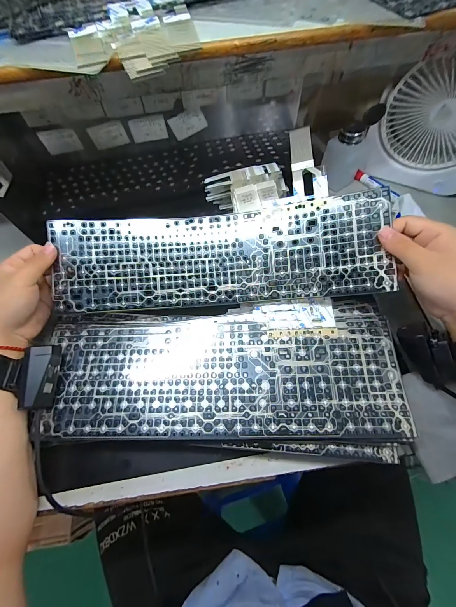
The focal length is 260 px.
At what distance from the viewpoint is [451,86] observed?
360mm

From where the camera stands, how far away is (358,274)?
0.309 meters

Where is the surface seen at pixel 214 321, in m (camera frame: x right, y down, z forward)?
(-0.017, 0.024, 0.339)

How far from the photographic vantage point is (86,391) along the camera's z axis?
0.313 metres

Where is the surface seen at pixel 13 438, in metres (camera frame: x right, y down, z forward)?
(-0.240, 0.151, 0.289)

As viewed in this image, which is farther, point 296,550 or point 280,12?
point 296,550

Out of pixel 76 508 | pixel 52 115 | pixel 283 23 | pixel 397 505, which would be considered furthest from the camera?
pixel 397 505

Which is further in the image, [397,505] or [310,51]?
[397,505]

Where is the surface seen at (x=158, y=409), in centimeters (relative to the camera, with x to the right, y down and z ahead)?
(-8.0, 12.2, 29.9)

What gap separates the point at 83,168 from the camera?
1.580 feet

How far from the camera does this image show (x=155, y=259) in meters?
0.351

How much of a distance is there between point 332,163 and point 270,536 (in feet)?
2.363

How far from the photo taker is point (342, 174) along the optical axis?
0.474 meters

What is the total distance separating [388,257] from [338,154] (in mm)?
257

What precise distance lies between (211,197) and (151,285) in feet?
0.599

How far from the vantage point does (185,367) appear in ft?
1.044

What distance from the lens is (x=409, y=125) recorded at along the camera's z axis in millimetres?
424

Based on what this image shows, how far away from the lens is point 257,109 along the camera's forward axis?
45.9 cm

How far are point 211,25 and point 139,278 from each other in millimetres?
275

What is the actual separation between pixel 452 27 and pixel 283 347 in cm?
36.4

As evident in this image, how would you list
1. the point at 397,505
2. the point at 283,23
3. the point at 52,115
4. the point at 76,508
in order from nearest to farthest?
the point at 283,23 → the point at 76,508 → the point at 52,115 → the point at 397,505

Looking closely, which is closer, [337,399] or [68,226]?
[337,399]

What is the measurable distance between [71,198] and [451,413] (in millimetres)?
625
